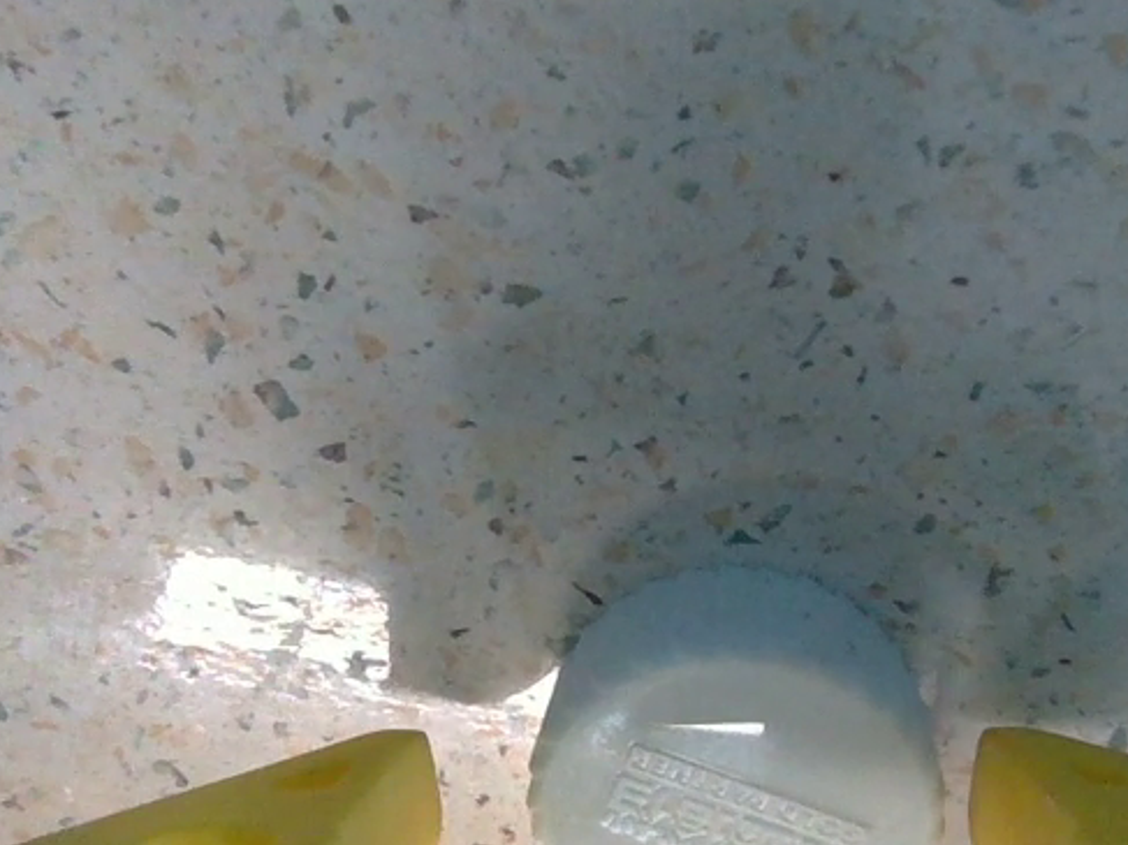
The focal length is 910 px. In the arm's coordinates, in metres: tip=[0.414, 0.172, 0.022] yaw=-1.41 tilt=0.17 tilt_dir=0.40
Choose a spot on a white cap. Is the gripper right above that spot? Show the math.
White cap: pixel (740, 792)
Where the gripper would land: (702, 774)
Error right in the image ≈ 0.005 m
Error up in the image ≈ 0.003 m
Image right, in the arm's axes = (cos(yaw), sin(yaw)) = (cos(-1.41), sin(-1.41)) = (0.160, -0.987)
Image up, in the arm's axes = (-sin(yaw), cos(yaw)) = (0.987, 0.160)
Move = error right · image right + error up · image up = 0.005 · (0.160, -0.987) + 0.003 · (0.987, 0.160) = (0.004, -0.004) m
New position = tip + move = (0.414, 0.172) + (0.004, -0.004) = (0.418, 0.168) m
Distance to move = √(0.004² + (-0.004)²) = 0.006 m
Lined up (within 0.02 m)? 0.006 < 0.02, so yes
